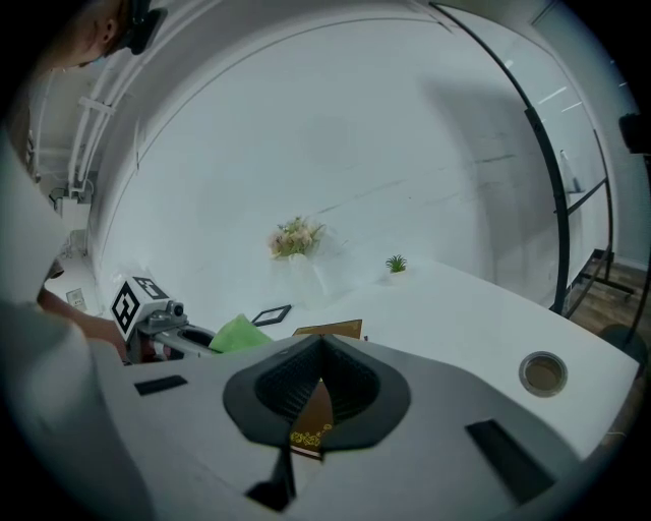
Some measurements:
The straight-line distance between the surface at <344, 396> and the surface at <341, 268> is 49.1 cm.
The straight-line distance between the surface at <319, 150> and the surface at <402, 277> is 52.7 cm.
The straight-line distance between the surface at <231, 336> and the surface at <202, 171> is 81.3 cm.
